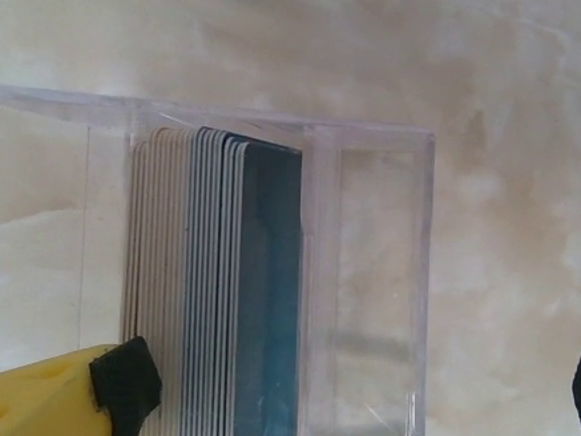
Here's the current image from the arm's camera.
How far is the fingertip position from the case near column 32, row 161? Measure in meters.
About 0.115 meters
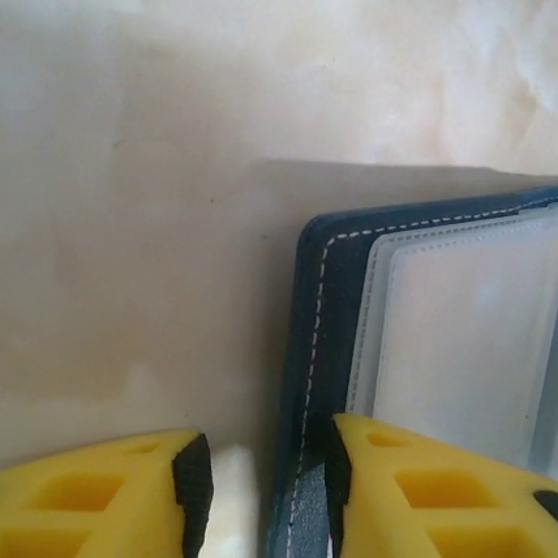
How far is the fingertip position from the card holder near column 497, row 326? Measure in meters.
About 0.065 meters
